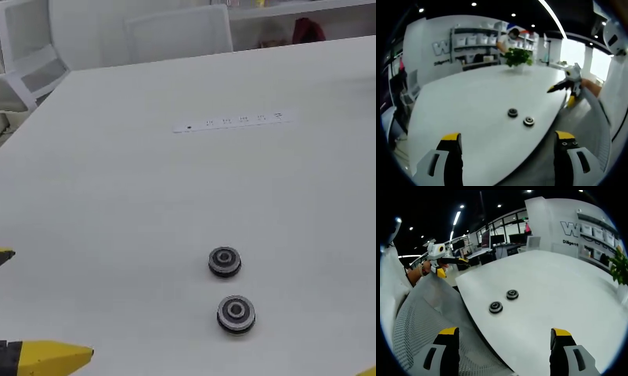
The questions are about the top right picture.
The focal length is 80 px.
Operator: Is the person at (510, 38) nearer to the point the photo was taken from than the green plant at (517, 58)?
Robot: No.
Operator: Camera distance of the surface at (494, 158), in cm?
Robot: 17.9
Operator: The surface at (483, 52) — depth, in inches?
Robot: 101.9
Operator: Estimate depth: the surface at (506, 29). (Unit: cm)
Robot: 268.9
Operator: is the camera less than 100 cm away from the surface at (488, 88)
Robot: Yes.
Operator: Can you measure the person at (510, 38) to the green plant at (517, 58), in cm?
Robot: 93.9
